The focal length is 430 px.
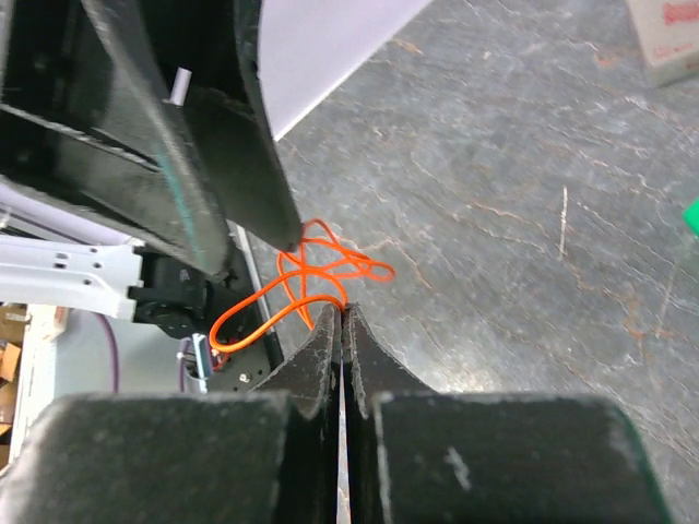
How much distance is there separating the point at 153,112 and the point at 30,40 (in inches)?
1.62

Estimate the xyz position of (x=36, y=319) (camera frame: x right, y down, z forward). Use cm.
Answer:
(-60.4, 11.0, 82.0)

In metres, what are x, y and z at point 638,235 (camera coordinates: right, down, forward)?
(0.228, -0.021, 0.331)

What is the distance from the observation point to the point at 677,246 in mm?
314

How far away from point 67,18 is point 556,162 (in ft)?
1.25

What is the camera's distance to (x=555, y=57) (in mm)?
430

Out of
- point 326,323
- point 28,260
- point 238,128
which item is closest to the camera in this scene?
point 326,323

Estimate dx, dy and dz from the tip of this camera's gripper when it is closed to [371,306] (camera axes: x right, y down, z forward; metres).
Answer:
(0.027, 0.027, 0.293)

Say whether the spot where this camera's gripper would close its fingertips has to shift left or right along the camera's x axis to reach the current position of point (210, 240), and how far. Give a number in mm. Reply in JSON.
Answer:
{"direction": "left", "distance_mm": 40}

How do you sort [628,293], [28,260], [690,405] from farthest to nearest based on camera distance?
[28,260], [628,293], [690,405]

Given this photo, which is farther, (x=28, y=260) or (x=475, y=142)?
(x=475, y=142)

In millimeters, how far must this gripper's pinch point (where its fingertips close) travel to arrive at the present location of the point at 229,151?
87

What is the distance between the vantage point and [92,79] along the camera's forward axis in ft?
0.43

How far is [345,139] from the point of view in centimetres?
55.9

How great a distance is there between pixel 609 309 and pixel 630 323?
1.7 cm

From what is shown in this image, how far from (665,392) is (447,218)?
0.747 feet

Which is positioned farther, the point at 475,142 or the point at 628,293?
the point at 475,142

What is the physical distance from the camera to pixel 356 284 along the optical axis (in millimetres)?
463

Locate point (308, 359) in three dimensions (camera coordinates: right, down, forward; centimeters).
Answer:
(-0.9, 2.2, 9.6)

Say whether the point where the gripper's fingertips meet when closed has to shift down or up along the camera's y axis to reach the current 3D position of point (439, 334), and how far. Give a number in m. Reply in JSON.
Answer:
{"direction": "down", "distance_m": 0.048}

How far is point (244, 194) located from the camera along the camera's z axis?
18.2cm

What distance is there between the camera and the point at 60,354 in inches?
30.13

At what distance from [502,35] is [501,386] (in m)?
0.39

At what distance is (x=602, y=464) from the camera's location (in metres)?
0.03

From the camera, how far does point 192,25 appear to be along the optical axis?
170 millimetres

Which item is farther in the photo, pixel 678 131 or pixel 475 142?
pixel 475 142

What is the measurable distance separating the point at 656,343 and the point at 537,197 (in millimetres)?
154
